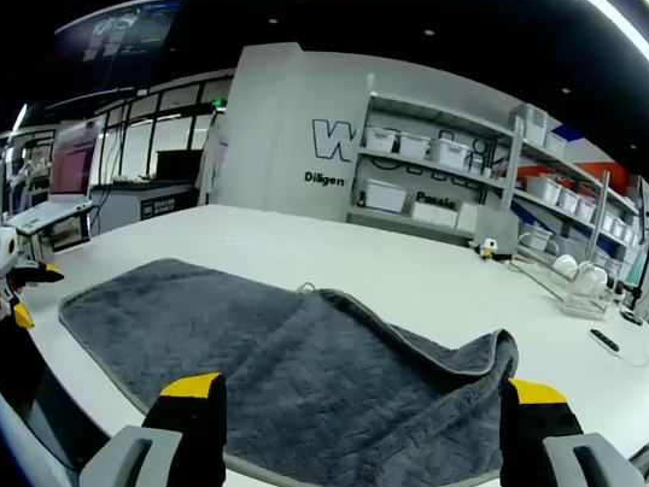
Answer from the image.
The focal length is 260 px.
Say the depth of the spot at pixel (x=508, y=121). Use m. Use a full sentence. The spot at pixel (x=508, y=121) lies at roughly 2.146 m from the camera.
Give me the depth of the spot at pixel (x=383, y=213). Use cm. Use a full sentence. Looking through the camera, the spot at pixel (x=383, y=213) is about 234.5 cm away.
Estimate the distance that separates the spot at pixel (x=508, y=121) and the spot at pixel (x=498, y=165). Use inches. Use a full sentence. The distance from the spot at pixel (x=508, y=121) to the spot at pixel (x=498, y=165) is 23.0 in.
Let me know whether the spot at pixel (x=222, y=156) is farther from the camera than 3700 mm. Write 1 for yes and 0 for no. 0
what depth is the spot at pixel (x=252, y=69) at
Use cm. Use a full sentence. In camera coordinates, the spot at pixel (x=252, y=69) has a depth of 252.1 cm.
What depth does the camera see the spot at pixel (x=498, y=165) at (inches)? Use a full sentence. The z-distance from the camera to the spot at pixel (x=498, y=165) is 94.4 in.
